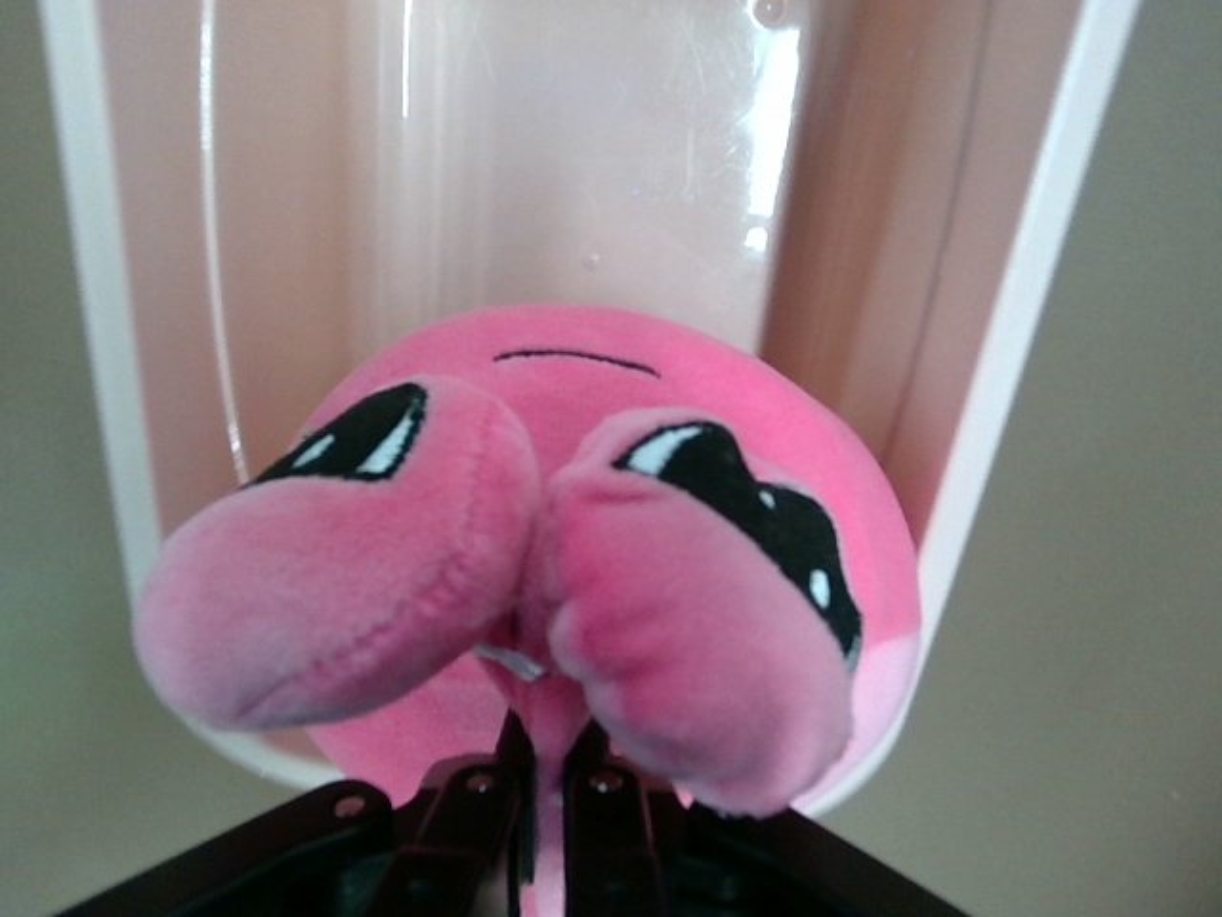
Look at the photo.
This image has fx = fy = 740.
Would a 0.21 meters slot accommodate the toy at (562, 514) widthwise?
Yep
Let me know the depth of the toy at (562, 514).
Somewhere near 10.4 centimeters.
